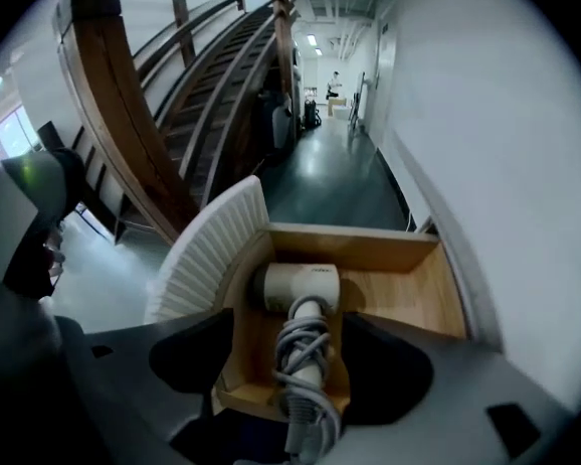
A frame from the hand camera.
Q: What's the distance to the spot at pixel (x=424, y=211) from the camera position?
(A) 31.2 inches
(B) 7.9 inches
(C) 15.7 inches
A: A
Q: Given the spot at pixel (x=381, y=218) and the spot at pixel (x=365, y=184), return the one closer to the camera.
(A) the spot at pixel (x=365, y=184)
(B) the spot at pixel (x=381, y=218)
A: B
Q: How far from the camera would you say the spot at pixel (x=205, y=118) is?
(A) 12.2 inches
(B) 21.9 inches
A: B
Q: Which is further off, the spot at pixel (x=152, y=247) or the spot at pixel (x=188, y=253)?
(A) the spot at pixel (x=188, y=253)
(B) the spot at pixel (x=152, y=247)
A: B
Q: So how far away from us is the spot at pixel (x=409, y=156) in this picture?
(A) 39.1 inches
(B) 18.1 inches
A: A
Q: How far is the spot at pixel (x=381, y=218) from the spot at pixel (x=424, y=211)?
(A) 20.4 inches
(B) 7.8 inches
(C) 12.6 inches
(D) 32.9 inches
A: C
